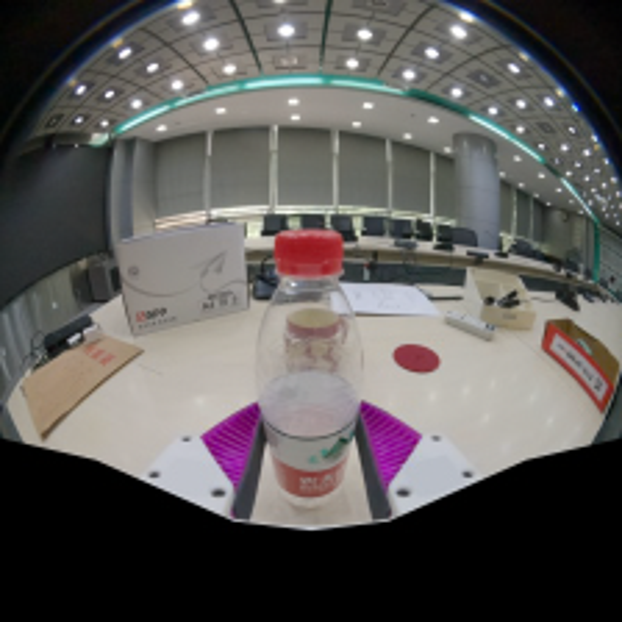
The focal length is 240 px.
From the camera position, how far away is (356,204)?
16.751ft

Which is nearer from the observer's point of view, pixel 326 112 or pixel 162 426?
pixel 162 426

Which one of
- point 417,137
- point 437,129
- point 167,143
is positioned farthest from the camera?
point 417,137

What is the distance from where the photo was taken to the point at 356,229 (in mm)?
5341

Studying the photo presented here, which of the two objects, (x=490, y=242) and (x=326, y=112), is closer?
(x=326, y=112)

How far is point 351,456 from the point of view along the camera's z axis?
22.7cm

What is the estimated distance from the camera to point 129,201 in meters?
3.12

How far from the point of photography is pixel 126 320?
538mm

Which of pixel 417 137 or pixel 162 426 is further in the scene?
pixel 417 137

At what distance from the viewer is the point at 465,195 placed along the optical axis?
11.812 feet

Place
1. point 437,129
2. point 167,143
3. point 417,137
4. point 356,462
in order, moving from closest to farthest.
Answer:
point 356,462 → point 437,129 → point 167,143 → point 417,137

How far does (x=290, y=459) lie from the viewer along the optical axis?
11.7 cm

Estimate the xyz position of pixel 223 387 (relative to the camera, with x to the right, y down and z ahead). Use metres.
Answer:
(-0.134, 0.117, 0.335)

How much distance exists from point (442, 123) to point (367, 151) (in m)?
2.08

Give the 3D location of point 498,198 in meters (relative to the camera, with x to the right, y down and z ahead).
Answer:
(3.565, -2.130, 3.187)

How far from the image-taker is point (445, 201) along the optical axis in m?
5.42

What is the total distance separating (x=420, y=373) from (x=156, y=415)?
0.41 m

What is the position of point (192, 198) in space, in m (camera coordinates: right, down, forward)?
(-2.519, -2.341, 4.272)

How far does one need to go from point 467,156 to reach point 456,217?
1.38 metres

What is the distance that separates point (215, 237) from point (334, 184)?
16.680 feet

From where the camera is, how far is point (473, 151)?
3.02 metres

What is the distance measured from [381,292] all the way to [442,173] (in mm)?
6604

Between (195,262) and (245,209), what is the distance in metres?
4.74
